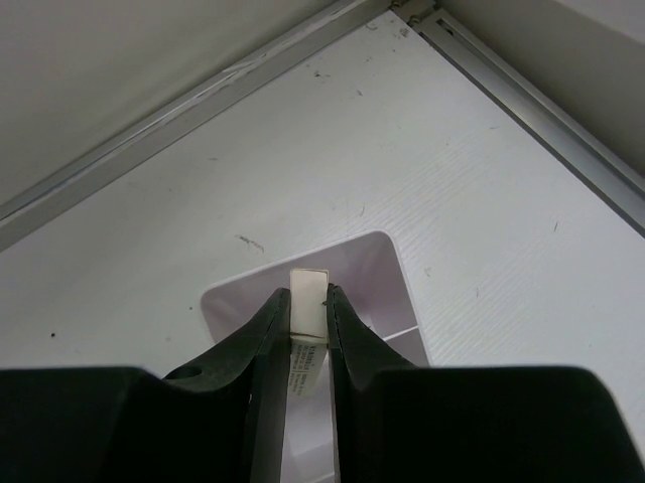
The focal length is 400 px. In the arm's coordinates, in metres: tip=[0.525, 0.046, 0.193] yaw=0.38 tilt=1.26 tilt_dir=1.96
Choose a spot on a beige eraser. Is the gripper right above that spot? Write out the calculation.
Beige eraser: pixel (307, 283)
Going straight down, the gripper lands at: (310, 295)
Offset right in the picture ≈ 0.000 m
Offset up in the picture ≈ 0.001 m
Picture right, in the arm's axes = (cos(yaw), sin(yaw)) = (cos(0.38), sin(0.38)) = (0.929, 0.371)
Picture up, in the arm's axes = (-sin(yaw), cos(yaw)) = (-0.371, 0.929)
Move = offset right × picture right + offset up × picture up = 0.000 × (0.929, 0.371) + 0.001 × (-0.371, 0.929) = (0.000, 0.001) m
Target = tip + move = (0.525, 0.046) + (0.000, 0.001) = (0.525, 0.047) m
Length of the move = √(0.000² + 0.001²) = 0.001 m
Lined up (within 0.02 m)? 0.001 < 0.02, so yes
